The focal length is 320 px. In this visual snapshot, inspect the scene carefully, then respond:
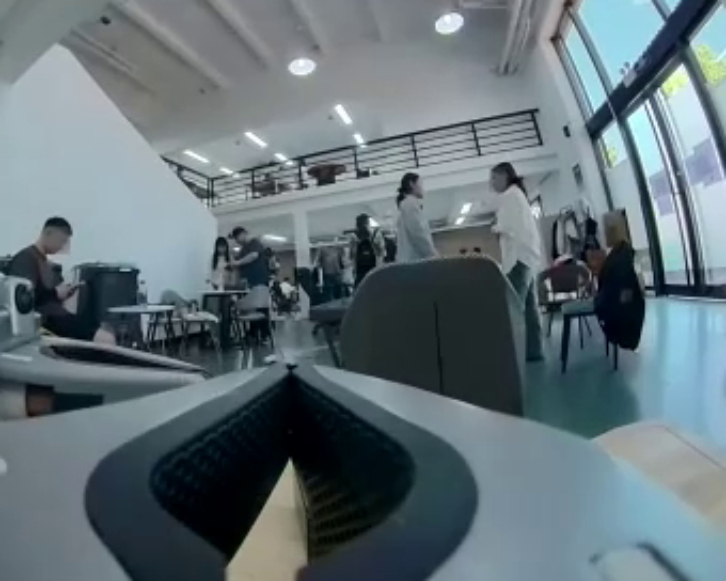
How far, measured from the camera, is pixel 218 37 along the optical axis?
15.630 feet

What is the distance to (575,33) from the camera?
3.627 metres

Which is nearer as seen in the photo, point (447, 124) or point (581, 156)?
point (581, 156)

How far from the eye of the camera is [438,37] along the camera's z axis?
17.907ft

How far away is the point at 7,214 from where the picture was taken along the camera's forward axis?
1.599m

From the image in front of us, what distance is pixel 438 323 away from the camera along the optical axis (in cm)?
69.8

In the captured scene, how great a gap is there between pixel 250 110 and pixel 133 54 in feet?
9.616

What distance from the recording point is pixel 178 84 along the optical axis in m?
5.718

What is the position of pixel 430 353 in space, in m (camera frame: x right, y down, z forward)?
(0.143, 0.135, 0.711)

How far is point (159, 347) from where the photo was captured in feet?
11.450

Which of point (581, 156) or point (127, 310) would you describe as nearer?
point (127, 310)

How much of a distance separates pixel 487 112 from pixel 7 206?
7338 millimetres

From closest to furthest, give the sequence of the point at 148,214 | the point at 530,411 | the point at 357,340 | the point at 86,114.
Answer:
the point at 357,340
the point at 530,411
the point at 86,114
the point at 148,214

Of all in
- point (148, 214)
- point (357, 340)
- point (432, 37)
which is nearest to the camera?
point (357, 340)

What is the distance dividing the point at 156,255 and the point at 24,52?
3.053m

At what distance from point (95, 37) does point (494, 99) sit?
8.191 meters

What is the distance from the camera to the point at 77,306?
2422 mm

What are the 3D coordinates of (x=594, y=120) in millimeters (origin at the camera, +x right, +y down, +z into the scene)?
(3566, -2273, 4001)

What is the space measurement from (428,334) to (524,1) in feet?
18.507

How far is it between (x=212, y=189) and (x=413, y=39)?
18.242ft

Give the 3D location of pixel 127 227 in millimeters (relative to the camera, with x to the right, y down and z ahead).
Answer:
(-2862, -661, 3244)

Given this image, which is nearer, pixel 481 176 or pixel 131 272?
pixel 131 272

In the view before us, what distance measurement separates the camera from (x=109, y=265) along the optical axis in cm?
253.0
